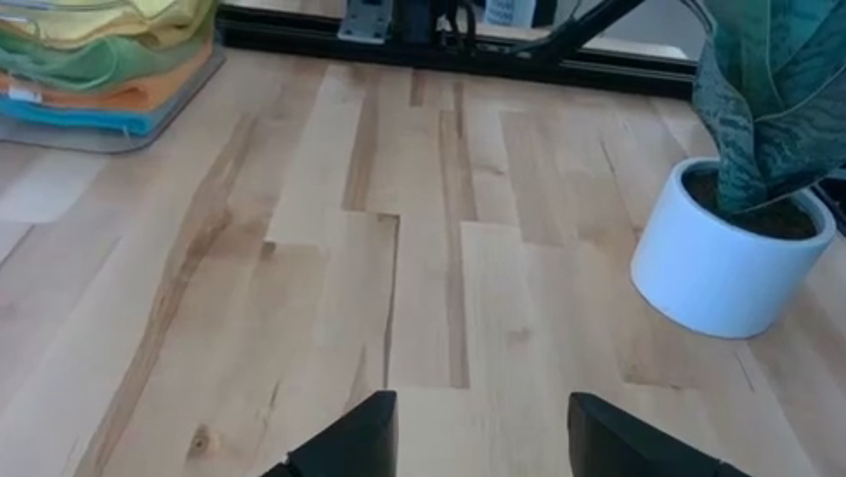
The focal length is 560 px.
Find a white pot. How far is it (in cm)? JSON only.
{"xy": [727, 261], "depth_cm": 32.6}
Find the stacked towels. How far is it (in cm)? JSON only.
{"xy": [84, 54], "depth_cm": 38.9}
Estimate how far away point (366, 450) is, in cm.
7.9
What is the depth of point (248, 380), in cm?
28.8
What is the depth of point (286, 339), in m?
0.31
